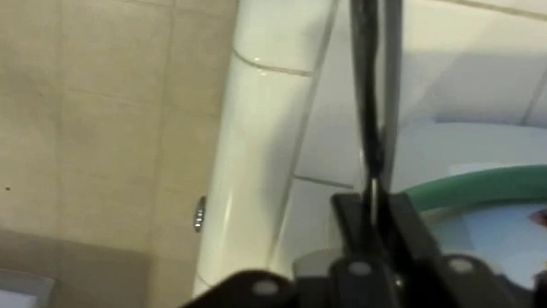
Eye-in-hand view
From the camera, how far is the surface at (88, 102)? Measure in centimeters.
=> 149.0 centimeters
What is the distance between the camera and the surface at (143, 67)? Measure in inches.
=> 56.2 inches
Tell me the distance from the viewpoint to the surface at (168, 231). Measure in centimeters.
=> 172.1 centimeters
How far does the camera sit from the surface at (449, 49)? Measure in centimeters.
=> 31.5 centimeters
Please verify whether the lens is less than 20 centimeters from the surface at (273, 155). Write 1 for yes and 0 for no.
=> 0
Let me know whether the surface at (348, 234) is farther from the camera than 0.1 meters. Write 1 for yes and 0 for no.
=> 1
